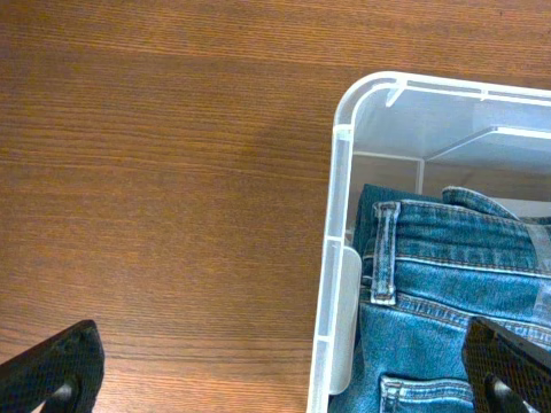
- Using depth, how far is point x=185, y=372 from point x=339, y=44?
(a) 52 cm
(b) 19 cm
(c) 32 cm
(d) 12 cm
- c
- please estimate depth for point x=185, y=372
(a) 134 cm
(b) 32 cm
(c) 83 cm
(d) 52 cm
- b
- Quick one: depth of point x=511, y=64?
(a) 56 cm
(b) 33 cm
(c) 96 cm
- b
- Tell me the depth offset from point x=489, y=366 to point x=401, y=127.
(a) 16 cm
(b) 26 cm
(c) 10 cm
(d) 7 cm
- a
